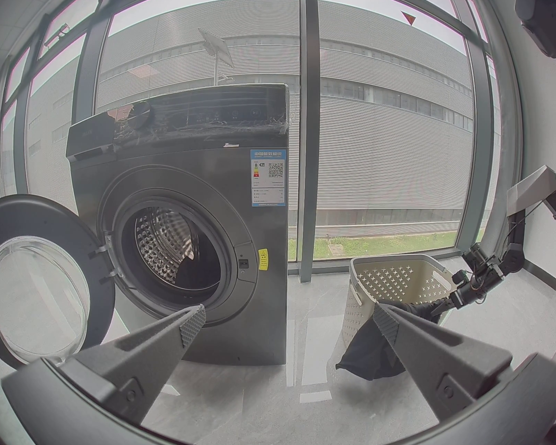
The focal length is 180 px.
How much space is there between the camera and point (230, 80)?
787mm

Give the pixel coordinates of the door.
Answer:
(33, 298)

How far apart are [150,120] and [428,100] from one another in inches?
59.81

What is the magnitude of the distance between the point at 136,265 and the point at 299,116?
950 millimetres

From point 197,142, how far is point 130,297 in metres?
0.513

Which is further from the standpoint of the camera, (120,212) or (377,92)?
(377,92)

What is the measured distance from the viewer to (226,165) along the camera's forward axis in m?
0.325

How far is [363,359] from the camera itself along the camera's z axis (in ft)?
1.333

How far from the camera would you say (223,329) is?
0.472 m

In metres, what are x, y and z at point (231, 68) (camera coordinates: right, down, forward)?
(-0.261, -0.832, 0.767)

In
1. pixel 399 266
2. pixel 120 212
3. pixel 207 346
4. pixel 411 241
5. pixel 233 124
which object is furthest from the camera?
pixel 411 241

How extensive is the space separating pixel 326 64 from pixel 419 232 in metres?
1.324

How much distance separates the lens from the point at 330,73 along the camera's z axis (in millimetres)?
777

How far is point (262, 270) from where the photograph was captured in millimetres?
406

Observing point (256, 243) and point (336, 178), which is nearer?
point (256, 243)

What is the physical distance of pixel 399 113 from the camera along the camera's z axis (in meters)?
0.864

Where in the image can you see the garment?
(369, 357)

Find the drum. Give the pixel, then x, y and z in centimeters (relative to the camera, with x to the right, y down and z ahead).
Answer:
(169,250), at (-40.8, 10.6, 61.2)

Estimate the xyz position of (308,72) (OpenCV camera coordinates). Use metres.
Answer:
(0.140, -0.704, 0.675)

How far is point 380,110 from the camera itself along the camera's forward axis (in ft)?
2.816

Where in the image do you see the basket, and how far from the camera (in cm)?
[395, 280], 65.7 cm
